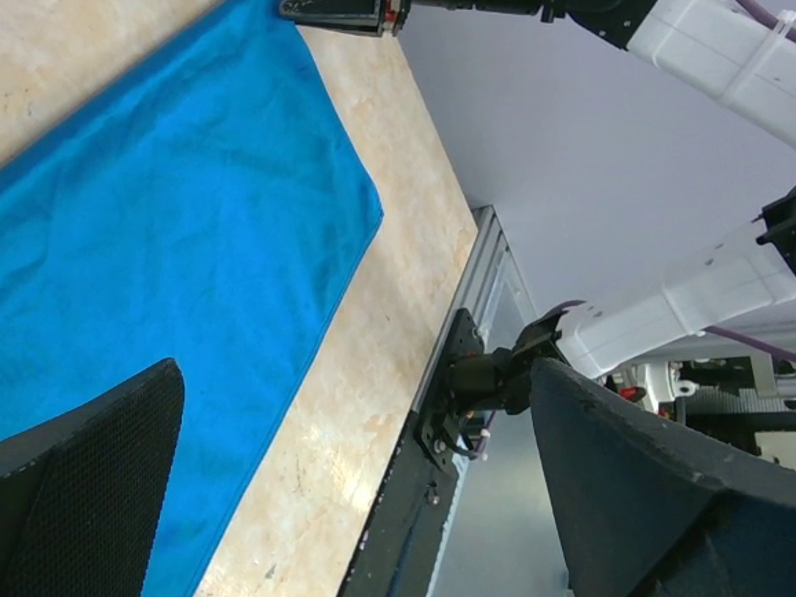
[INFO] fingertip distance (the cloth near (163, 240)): 10.2 in
